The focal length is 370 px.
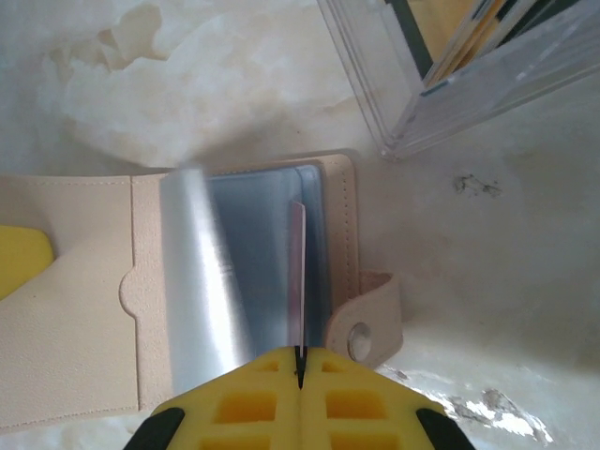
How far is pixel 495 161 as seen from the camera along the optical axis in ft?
0.379

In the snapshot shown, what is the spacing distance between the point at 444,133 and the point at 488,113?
1.4 cm

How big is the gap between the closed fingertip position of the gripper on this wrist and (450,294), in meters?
0.059

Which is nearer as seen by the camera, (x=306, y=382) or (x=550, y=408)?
(x=306, y=382)

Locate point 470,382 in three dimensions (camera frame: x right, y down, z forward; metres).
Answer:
(0.057, 0.051, 0.122)

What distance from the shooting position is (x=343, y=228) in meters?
0.133

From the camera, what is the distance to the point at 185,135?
0.161m

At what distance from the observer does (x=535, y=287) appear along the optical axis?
0.113 m

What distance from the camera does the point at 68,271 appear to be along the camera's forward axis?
15.5 centimetres

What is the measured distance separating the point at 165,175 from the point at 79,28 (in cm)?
9.6

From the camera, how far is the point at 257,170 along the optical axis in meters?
0.139

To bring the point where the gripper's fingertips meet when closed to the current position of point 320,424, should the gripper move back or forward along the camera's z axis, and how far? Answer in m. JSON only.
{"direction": "back", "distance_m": 0.034}

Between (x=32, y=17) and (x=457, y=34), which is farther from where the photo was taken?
(x=32, y=17)

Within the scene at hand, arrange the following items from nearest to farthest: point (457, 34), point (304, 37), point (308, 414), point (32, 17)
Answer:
1. point (308, 414)
2. point (457, 34)
3. point (304, 37)
4. point (32, 17)

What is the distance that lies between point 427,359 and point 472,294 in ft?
0.091

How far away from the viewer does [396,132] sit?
0.127 meters

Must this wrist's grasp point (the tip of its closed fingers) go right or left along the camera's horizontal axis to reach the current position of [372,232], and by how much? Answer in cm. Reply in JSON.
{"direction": "right", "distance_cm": 2.5}

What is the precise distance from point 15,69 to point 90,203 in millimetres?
111

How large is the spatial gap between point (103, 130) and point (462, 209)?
16.7 cm

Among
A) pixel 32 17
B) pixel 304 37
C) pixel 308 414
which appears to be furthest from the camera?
pixel 32 17

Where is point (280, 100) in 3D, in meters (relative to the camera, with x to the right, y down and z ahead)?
(-0.008, -0.050, 0.143)

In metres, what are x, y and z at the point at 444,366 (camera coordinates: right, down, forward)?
(0.049, 0.047, 0.125)

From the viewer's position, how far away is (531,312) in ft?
0.374

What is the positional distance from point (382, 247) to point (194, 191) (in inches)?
2.84

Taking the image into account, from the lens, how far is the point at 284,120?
0.143m

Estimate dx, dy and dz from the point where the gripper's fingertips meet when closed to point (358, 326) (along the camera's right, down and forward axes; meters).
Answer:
(0.016, -0.007, 0.012)
